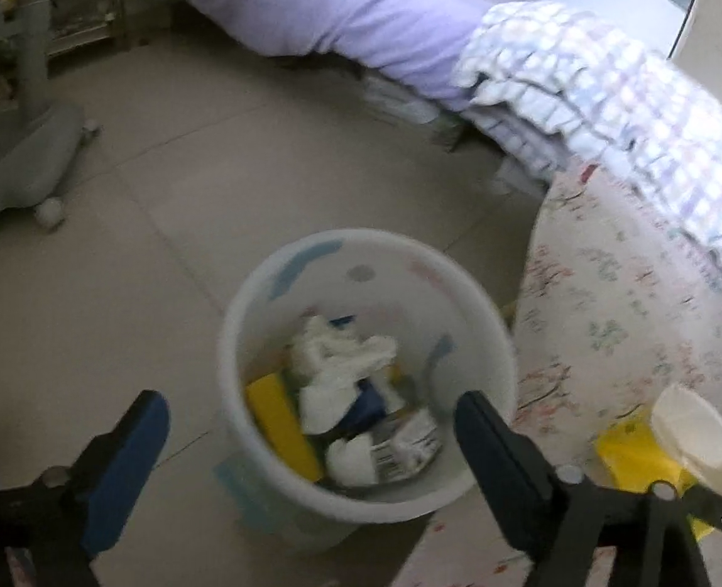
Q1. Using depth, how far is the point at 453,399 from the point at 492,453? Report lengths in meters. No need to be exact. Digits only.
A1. 0.22

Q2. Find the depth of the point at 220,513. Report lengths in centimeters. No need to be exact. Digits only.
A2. 39

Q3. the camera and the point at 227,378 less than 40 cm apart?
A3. Yep.

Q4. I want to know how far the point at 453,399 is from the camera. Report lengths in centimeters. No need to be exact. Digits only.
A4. 29

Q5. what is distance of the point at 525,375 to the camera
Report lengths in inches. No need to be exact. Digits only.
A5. 9

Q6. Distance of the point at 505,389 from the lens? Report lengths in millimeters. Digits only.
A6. 230

